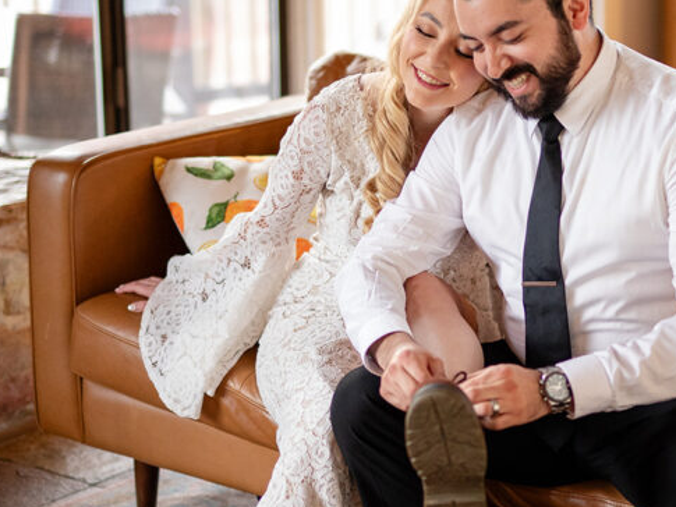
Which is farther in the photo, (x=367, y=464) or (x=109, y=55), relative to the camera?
(x=109, y=55)

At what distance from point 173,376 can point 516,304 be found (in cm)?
65

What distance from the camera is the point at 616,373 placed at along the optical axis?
2015mm

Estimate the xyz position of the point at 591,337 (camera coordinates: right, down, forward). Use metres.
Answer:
(0.38, 0.13, 2.24)

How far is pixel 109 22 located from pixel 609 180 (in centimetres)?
253

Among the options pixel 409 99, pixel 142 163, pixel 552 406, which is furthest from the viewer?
pixel 142 163

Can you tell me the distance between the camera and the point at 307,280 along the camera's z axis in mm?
2604

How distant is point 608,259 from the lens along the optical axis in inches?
86.3

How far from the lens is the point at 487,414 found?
202 cm

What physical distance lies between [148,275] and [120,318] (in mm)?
233

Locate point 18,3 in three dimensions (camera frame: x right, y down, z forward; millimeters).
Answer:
(-864, -680, 4208)

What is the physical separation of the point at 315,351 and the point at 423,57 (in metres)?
0.50

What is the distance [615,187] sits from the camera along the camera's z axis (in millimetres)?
2180

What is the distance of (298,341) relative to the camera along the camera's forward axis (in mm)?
2473

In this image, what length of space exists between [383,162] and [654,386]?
2.25 ft

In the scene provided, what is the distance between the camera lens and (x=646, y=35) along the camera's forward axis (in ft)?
19.1

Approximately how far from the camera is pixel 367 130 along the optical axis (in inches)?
100

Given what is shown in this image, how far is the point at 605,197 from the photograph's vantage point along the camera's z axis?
7.17 ft

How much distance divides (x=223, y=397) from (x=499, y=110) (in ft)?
2.27

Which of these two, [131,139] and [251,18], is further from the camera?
[251,18]

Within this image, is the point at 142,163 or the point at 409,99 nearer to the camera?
the point at 409,99

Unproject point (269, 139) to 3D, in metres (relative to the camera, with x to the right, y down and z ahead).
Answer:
(-0.14, -0.23, 3.11)

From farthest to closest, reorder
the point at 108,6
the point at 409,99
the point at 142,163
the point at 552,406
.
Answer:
the point at 108,6
the point at 142,163
the point at 409,99
the point at 552,406
